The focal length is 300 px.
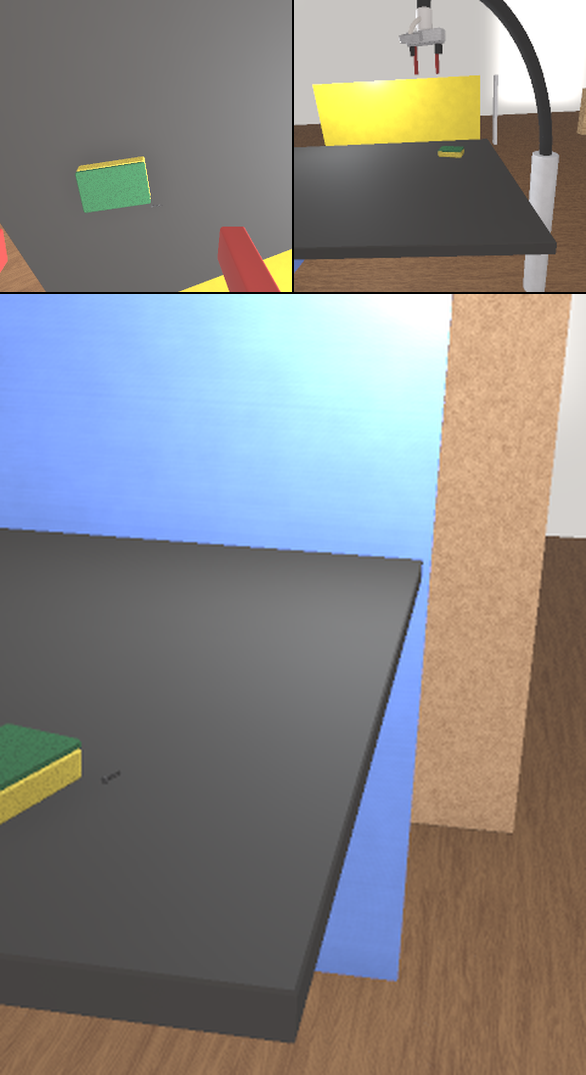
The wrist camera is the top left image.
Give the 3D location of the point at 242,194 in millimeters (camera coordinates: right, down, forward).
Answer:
(145, 72, 459)

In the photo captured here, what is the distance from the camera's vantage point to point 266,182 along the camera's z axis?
1.491 feet

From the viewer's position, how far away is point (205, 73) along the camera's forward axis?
15.98 inches

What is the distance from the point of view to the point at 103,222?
46.8 centimetres

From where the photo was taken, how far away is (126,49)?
0.395 m

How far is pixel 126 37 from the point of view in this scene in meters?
0.390

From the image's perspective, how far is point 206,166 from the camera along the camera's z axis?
0.445m

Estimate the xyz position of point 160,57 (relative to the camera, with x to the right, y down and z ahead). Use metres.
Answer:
(0.019, -0.116, 0.399)

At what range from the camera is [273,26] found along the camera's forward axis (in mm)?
391

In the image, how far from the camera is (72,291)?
0.504 m

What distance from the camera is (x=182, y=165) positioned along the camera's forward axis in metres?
0.444

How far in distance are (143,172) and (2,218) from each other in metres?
0.231

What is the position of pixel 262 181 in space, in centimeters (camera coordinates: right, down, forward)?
(17.3, 5.3, 45.4)
